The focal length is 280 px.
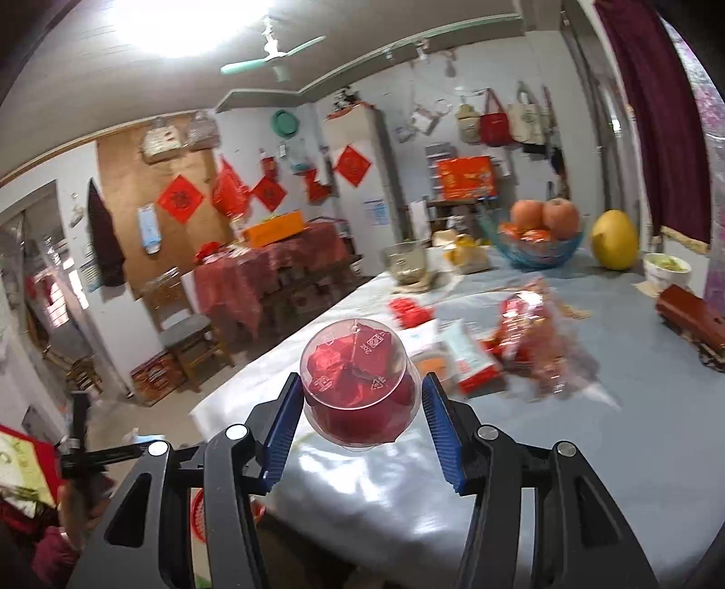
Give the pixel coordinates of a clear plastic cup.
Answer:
[358, 385]

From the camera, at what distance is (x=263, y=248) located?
160.4cm

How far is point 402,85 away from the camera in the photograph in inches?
79.97

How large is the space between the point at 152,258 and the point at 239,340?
41.91 inches

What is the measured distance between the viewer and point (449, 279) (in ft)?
1.907

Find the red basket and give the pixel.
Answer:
[197, 517]

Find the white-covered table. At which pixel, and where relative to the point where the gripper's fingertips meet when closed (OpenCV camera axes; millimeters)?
(408, 491), offset (34, 110, 59)

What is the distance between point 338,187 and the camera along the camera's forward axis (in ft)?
9.147

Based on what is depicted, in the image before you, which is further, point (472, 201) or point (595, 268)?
point (472, 201)

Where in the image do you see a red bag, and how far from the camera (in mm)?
(535,335), 242 mm

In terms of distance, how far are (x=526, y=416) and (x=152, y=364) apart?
7.493ft

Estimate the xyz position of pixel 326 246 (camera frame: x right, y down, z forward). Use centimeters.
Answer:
(-27.8, -45.8, 198.6)

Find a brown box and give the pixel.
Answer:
(693, 317)

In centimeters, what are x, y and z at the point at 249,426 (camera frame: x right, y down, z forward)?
(-3.8, 3.9, 8.1)

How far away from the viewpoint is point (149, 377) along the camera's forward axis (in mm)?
1608

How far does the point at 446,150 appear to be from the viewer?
2057 millimetres

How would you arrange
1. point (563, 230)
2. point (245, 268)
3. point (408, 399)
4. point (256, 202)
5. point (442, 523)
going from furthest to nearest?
point (256, 202) → point (245, 268) → point (563, 230) → point (442, 523) → point (408, 399)

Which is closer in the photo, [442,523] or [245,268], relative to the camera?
[442,523]

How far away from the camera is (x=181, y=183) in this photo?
181.8 cm

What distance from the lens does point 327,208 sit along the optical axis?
10.133 feet

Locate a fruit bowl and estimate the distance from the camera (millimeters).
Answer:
(537, 247), 478 millimeters

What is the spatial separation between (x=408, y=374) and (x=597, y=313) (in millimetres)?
396

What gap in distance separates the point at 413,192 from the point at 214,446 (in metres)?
2.785
